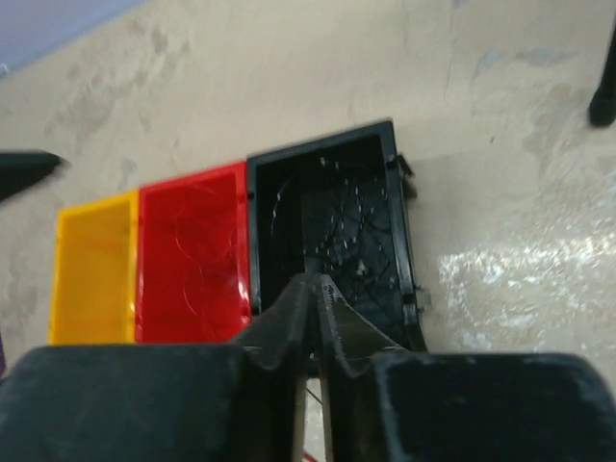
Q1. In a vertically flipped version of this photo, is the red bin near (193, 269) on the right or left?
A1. Left

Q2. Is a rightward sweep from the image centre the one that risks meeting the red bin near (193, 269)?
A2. No

